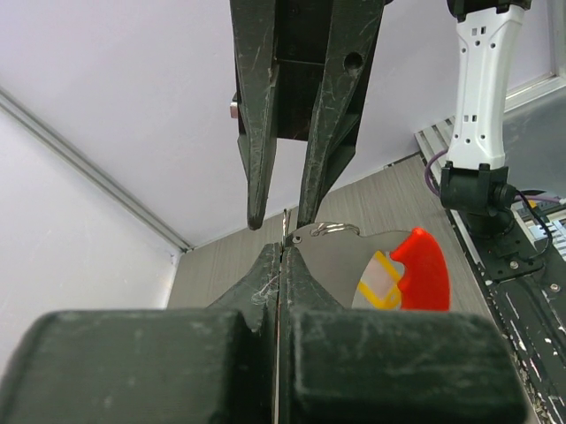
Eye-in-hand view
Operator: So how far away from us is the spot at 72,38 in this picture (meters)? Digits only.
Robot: 0.650
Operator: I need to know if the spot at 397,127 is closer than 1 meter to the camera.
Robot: yes
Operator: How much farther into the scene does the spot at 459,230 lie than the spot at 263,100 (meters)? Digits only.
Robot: 0.428
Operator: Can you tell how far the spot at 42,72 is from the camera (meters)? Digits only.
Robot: 0.696
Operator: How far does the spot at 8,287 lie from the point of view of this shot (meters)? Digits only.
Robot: 0.623
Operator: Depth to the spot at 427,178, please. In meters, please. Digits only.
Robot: 0.617
